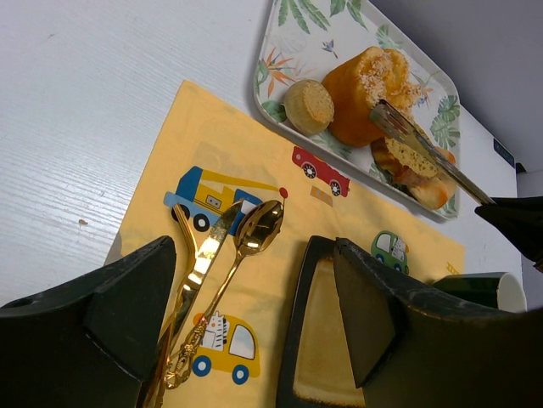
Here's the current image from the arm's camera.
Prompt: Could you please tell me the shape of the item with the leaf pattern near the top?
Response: It is a rectangle with rounded corners.

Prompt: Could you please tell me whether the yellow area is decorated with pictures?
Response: Yes, the yellow area has pictures on it.

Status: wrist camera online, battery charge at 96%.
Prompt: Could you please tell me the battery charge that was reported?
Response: 96%

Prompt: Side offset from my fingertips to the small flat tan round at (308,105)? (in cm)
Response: right: 5

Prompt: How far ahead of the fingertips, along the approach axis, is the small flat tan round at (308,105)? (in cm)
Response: 26

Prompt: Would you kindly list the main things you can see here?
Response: Bread pieces, patterned tray, gold cutlery, brush-like tool, yellow placemat, black-rimmed tray, dark cup, gripper fingers

